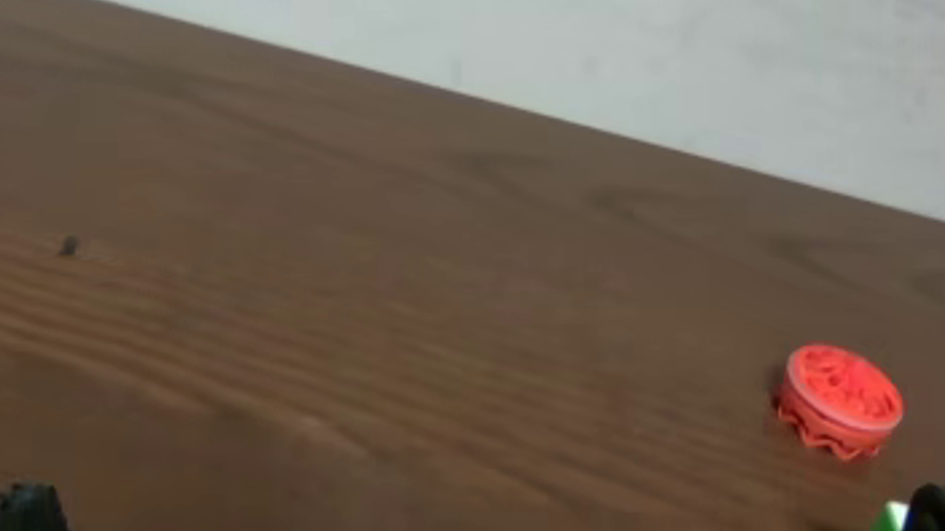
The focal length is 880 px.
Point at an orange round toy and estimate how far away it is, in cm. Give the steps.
Position in the image: (841, 400)
Edges: (783, 382), (897, 423)
Span in pixels = √((897 − 783)² + (423 − 382)²) = 121 px
Real span ≈ 5.0 cm
Depth = focal length × real span ÷ span in pixels = 880 × 5.0 ÷ 121 = 36.4 cm
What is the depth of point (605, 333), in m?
0.420
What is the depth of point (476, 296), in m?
0.422
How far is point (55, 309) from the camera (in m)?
0.352
